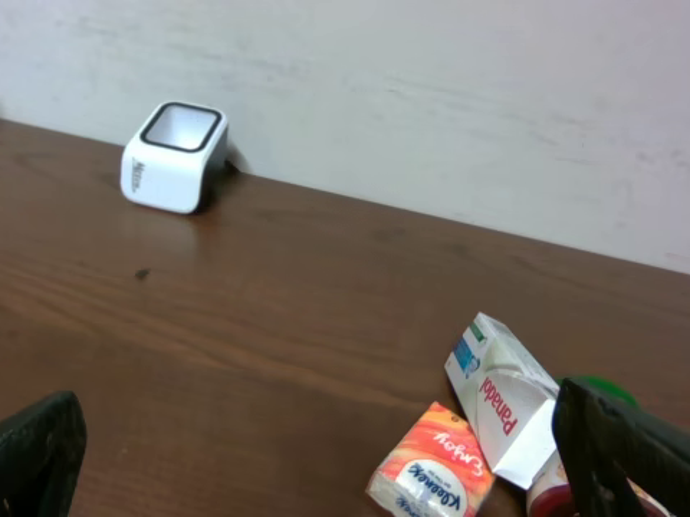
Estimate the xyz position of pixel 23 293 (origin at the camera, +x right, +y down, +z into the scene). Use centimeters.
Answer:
(-24.6, 2.7, 33.7)

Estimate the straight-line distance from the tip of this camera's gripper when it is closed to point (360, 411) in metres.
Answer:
0.230

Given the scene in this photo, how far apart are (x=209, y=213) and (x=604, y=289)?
0.450 m

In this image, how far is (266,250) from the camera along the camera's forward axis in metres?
0.464

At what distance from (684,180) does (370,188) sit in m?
0.362

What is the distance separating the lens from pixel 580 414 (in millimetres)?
89

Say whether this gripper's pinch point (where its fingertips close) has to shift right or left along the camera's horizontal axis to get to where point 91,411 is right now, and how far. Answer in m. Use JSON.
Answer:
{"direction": "left", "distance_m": 0.144}

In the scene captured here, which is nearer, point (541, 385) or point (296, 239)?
point (541, 385)

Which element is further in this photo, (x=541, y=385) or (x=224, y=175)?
(x=224, y=175)

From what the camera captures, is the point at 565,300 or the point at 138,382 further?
the point at 565,300

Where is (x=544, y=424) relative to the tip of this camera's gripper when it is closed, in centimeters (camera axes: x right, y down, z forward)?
(10.6, 4.8, 14.5)

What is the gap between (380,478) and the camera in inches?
9.80

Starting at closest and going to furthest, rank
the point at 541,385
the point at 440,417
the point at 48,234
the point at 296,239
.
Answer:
the point at 541,385
the point at 440,417
the point at 48,234
the point at 296,239

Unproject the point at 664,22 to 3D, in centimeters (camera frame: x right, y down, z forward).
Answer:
(32.4, -24.0, 49.5)

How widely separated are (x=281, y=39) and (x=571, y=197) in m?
0.397

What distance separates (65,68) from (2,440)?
66.3cm

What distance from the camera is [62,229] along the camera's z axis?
0.421 metres

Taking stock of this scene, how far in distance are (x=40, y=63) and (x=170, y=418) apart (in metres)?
0.554

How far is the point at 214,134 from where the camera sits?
50.1 cm

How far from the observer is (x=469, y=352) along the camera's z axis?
12.99 inches

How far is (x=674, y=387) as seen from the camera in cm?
41.5

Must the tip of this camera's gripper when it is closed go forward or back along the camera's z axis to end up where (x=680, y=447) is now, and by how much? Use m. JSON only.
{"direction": "back", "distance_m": 0.025}

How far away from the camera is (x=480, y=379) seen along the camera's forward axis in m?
0.297

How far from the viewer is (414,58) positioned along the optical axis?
53.3 centimetres

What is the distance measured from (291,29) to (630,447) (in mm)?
552

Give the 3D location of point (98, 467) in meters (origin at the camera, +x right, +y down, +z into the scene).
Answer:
(-0.132, 0.112, 0.239)

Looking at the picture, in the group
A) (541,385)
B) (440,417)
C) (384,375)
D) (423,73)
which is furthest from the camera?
(423,73)
